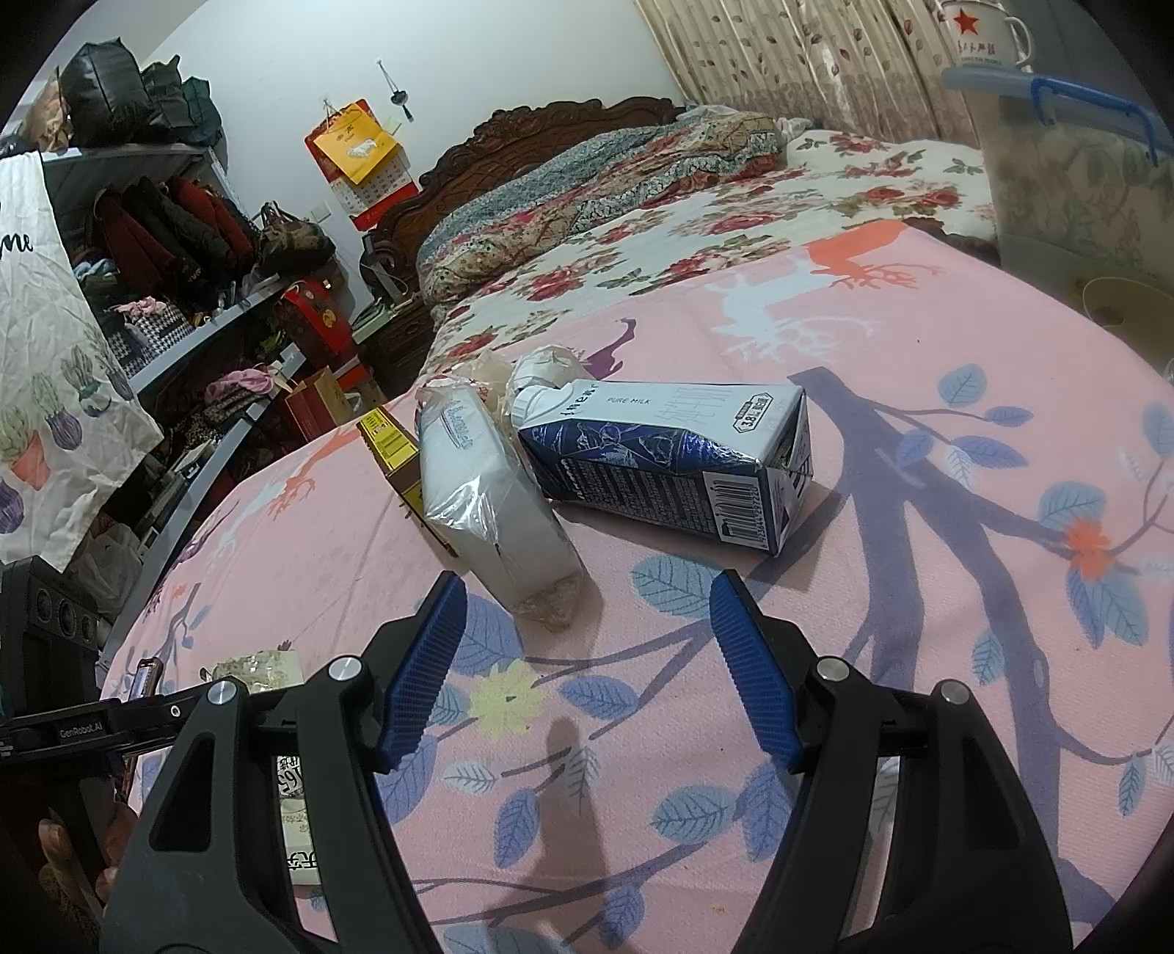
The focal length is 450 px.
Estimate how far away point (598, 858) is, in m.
0.096
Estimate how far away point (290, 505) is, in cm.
40.0
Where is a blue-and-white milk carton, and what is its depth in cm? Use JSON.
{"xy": [661, 456], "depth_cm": 14.8}
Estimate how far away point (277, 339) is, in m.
1.665
